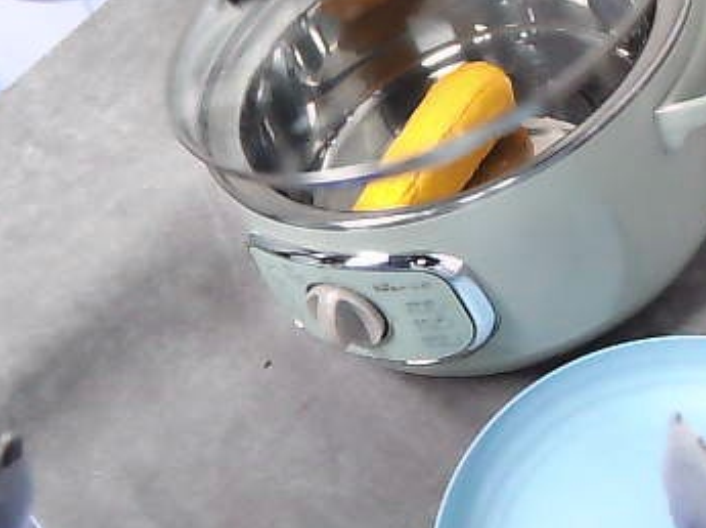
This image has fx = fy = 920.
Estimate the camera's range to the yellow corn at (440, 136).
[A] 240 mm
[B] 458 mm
B
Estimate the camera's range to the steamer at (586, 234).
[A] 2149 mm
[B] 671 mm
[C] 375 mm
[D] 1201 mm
C
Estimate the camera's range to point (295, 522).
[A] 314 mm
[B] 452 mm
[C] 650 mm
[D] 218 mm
B
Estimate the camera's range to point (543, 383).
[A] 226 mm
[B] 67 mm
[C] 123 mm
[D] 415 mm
D
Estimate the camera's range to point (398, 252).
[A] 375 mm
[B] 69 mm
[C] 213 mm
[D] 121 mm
A
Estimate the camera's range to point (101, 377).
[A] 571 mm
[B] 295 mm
A
